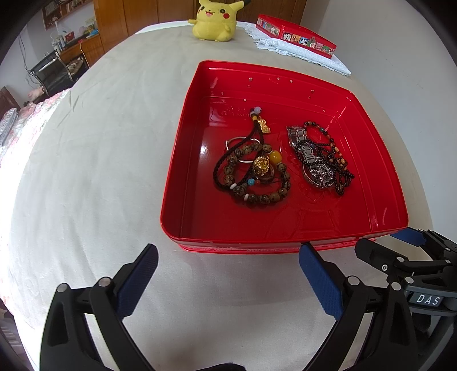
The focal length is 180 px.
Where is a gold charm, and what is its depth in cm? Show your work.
Position in the image: (260, 165)
Edge pixels: (260, 156), (260, 176)
Size in pixels = 176 − 156 = 20 px
Actual size ≈ 2.2 cm
Distance from the camera = focal length × actual size / size in pixels = 180 × 2.2 / 20 = 19.8 cm
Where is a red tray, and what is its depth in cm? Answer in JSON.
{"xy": [200, 217], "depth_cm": 17.2}
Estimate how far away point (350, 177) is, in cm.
20.0
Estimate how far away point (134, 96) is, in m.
0.240
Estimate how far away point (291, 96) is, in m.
0.238
